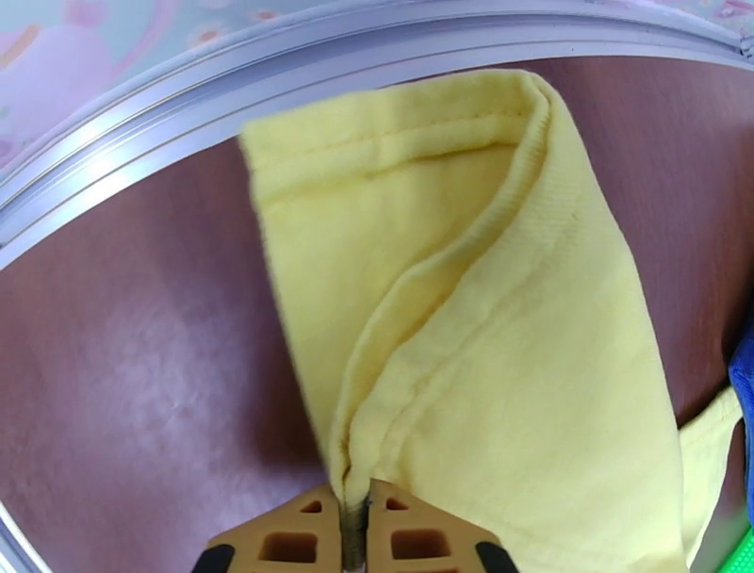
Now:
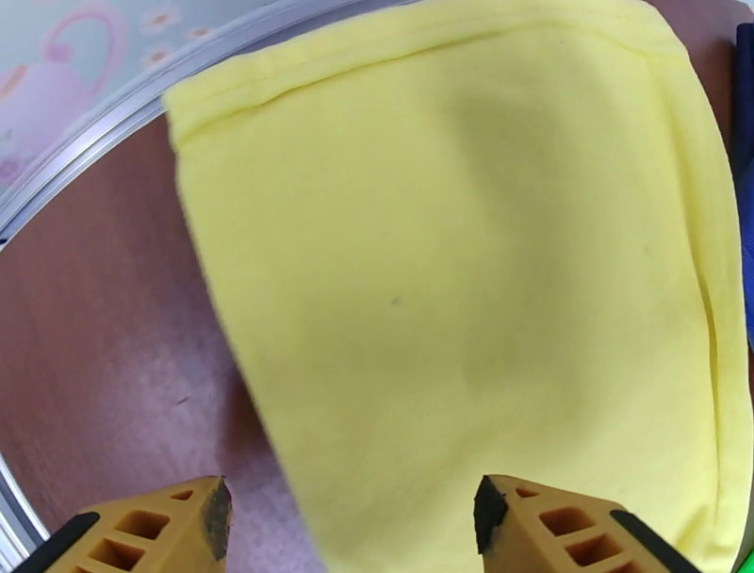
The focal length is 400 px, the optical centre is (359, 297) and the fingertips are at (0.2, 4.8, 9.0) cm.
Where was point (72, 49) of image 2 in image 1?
[103, 11]
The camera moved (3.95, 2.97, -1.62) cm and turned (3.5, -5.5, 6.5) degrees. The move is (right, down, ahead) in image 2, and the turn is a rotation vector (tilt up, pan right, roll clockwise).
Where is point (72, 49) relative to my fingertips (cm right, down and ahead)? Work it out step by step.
Same point in image 1: (103, 11)
Lens distortion: too large to triangulate
Depth: about 9.9 cm
Right of the camera: about -11.6 cm
Down from the camera: about -10.0 cm
Offset = (right, down, depth) - fingertips = (-11.6, -10.0, 9.9) - (0.2, 4.8, 9.0) = (-11.8, -14.8, 0.9) cm
Between the fingers? no
